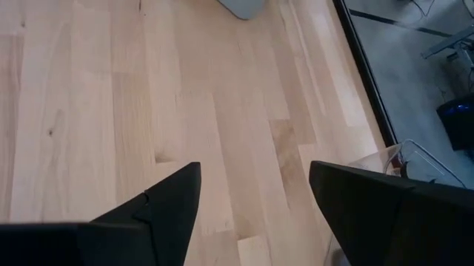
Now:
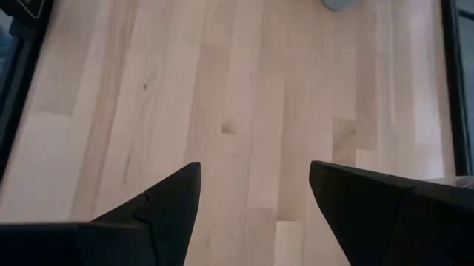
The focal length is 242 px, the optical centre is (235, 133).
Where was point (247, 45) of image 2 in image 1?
[165, 66]
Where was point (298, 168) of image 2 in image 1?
[247, 178]
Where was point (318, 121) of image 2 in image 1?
[255, 127]
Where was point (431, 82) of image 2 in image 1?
[345, 70]
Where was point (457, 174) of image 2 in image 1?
[386, 144]
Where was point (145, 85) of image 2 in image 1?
[50, 131]
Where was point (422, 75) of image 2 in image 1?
[336, 66]
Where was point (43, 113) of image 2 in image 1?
out of view
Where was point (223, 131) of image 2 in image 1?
[157, 161]
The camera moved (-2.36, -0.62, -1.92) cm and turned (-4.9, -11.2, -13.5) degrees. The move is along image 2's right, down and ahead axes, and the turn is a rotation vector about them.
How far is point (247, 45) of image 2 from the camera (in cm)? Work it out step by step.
Match in image 1: (165, 66)
Lens distortion: small
Corrected for the turn = (165, 66) rotated by (4.9, 11.2, 13.5) degrees = (232, 37)
Shift in x = 232 - 247 = -15 px
Pixels from centre = 232 - 235 = -3 px
Depth = (focal length * move right - pixels from centre * move ahead) / shift = (242 * (-2.36) - (-3) * (-1.92)) / (-15) = (-571.12 - 5.76) / (-15) = -576.88 / (-15) = 38.5 cm
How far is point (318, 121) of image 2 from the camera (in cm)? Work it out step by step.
Match in image 1: (255, 127)
Lens distortion: small
Corrected for the turn = (255, 127) rotated by (4.9, 11.2, 13.5) degrees = (307, 116)
Shift in x = 307 - 318 = -11 px
Pixels from centre = 307 - 235 = 72 px
Depth = (focal length * move right - pixels from centre * move ahead) / shift = (242 * (-2.36) - 72 * (-1.92)) / (-11) = (-571.12 - (-138.24)) / (-11) = -432.88 / (-11) = 39.4 cm
